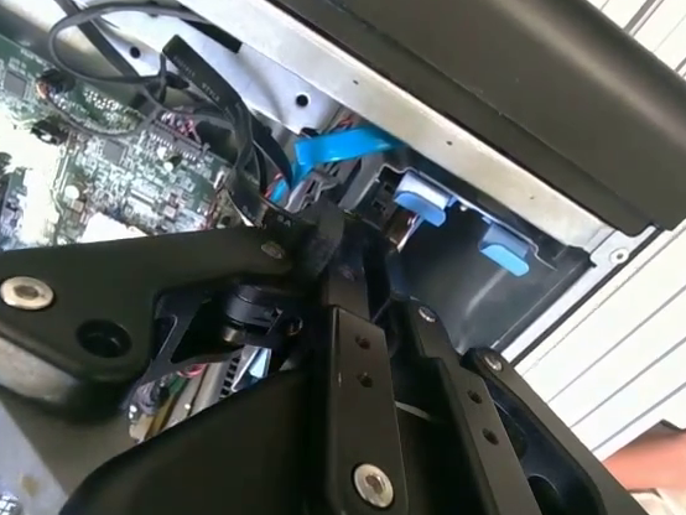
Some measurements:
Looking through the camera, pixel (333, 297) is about 4 in away.
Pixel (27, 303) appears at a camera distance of 3 in.
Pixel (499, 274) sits 8 in from the camera.
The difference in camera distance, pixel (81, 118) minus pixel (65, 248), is 8 in.
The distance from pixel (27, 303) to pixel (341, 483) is 2 in.
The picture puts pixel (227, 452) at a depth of 3 in.
